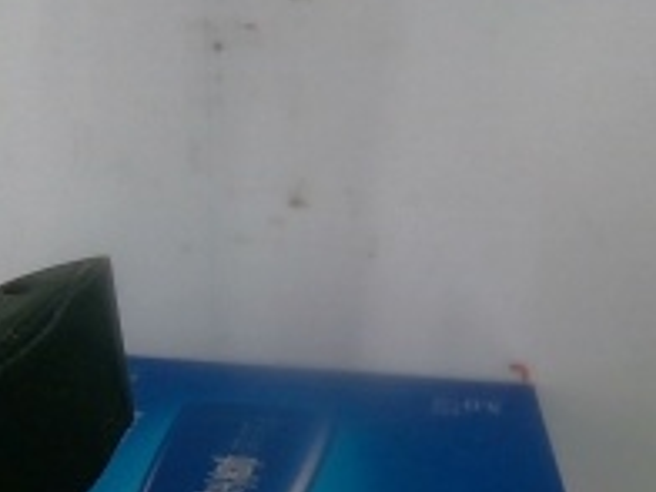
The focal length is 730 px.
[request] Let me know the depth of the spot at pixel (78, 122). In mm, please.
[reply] 344 mm or so.
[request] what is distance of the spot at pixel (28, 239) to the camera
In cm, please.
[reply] Roughly 36.3 cm from the viewpoint.
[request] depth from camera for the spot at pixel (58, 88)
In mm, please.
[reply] Looks like 341 mm.
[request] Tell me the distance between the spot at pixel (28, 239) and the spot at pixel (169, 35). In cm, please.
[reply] Close to 12.0 cm.
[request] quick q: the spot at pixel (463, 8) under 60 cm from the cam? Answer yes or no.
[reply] yes
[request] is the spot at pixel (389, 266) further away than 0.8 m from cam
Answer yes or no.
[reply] no
